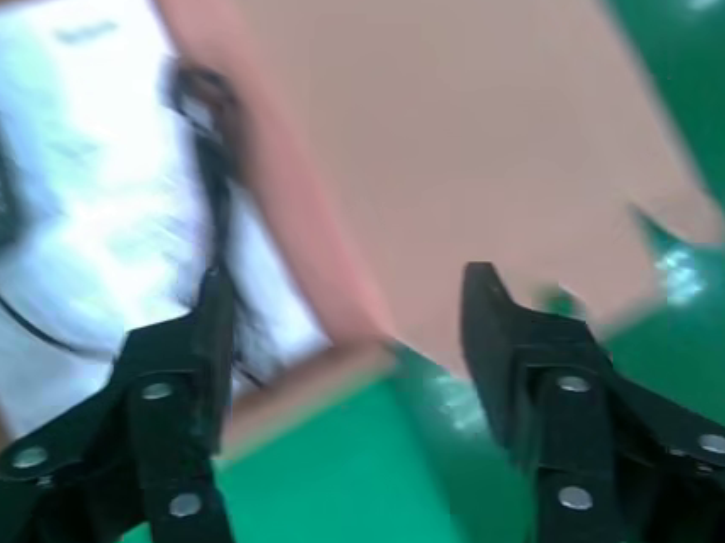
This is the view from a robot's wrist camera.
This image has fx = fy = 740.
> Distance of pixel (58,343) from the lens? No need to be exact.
Roughly 307 millimeters
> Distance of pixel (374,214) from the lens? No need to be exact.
Roughly 336 millimeters
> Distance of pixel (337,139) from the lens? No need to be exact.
Roughly 336 millimeters
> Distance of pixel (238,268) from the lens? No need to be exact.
Roughly 359 millimeters
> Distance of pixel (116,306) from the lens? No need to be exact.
Roughly 324 millimeters
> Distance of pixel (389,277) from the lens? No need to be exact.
Roughly 333 millimeters
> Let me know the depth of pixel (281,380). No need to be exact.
Roughly 341 millimeters
